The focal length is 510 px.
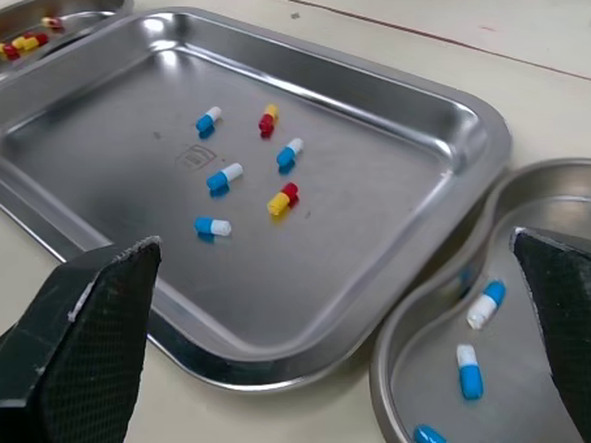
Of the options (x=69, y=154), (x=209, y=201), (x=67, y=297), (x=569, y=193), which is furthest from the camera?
(x=69, y=154)

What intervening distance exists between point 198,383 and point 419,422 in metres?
0.08

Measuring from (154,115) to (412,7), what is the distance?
22.5 cm

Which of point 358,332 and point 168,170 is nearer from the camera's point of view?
point 358,332

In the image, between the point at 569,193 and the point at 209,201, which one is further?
the point at 209,201

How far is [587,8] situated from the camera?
376mm

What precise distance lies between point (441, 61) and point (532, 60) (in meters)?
0.06

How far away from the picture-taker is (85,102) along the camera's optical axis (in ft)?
1.18

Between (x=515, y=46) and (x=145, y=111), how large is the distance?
25.9cm

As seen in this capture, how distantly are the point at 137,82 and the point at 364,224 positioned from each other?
0.715 ft

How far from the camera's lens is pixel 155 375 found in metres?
0.20

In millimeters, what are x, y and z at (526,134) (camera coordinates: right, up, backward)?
(129, 49, -283)

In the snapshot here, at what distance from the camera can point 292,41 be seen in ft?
1.12

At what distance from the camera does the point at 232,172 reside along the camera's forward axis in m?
0.28

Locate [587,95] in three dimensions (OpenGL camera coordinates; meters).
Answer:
(0.175, 0.076, -0.303)

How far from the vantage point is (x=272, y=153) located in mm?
298

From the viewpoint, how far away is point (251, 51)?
35.8 centimetres

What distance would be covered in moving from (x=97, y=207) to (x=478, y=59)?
262 millimetres

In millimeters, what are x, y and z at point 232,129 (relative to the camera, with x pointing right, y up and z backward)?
(-39, 58, -318)

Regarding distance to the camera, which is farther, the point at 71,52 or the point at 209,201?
the point at 71,52

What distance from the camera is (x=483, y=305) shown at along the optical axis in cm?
20.6

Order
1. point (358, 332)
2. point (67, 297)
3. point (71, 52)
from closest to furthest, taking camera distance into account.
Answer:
1. point (67, 297)
2. point (358, 332)
3. point (71, 52)

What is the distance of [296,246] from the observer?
0.25 metres
